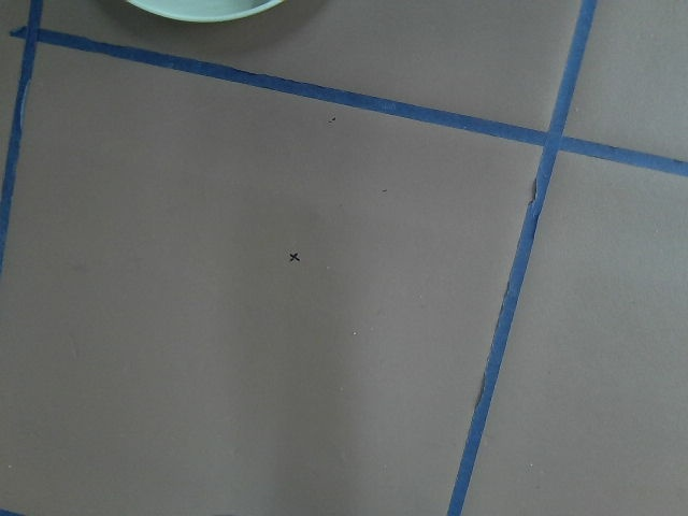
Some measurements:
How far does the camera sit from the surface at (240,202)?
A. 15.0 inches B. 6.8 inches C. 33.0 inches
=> A
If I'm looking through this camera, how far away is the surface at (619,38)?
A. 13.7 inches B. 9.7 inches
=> A
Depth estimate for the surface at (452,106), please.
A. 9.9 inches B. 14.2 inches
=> B
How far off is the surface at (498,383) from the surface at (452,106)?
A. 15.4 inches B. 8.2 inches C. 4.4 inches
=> B
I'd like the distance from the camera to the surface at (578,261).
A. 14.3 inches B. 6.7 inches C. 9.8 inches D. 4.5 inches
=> A
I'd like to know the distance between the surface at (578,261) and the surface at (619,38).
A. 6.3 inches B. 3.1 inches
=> A
